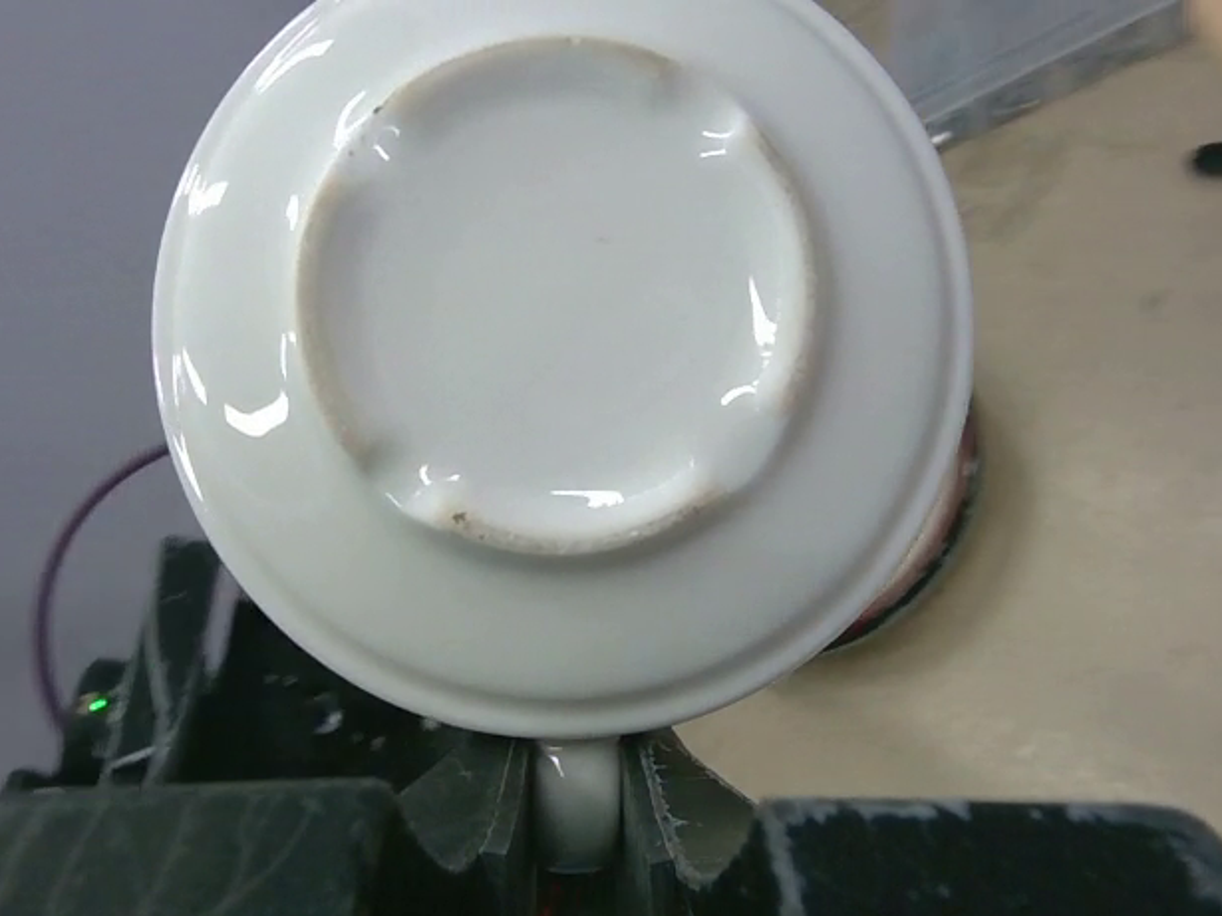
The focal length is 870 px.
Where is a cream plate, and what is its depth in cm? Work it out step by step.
Position in the image: (561, 277)
Edge pixels: (155, 369), (968, 369)
Size in the image = 968 - 155 = 813 px
True size ~ 10.1 cm
Depth = focal length * true size / size in the image = 870 * 10.1 / 813 = 10.8 cm
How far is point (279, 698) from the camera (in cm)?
30.0
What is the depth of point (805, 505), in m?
0.102
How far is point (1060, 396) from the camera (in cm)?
44.3
